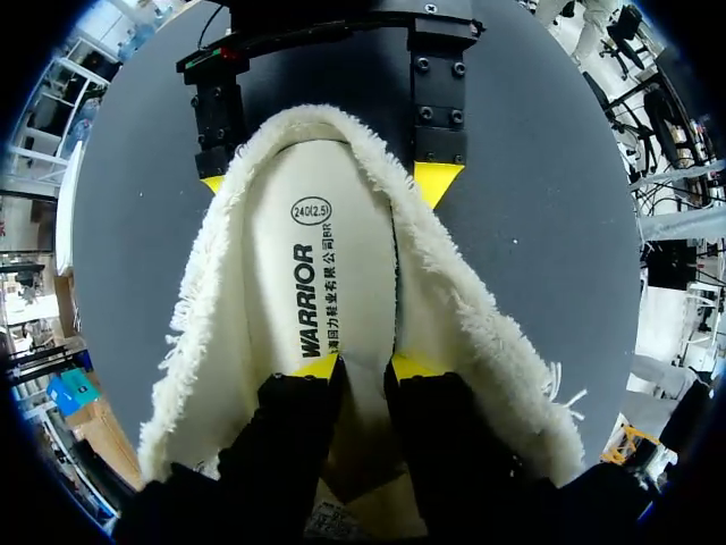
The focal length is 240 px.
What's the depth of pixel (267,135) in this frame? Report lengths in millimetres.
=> 73mm
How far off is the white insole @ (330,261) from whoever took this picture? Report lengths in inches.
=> 3.7in
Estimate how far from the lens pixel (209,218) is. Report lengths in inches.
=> 2.8in
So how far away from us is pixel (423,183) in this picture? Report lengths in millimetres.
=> 88mm
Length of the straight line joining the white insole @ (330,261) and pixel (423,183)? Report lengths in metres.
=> 0.048m
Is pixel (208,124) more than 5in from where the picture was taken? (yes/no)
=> no
